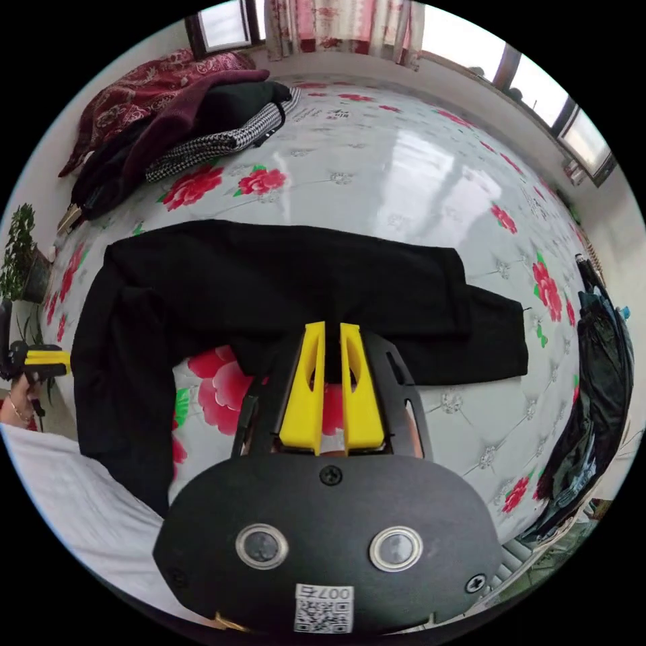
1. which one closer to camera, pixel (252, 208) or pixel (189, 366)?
pixel (189, 366)
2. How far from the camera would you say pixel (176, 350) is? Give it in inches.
7.6 inches
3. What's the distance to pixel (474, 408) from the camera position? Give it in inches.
7.4 inches
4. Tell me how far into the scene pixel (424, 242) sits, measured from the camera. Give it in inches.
9.4 inches
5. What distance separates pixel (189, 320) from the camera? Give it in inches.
7.5 inches
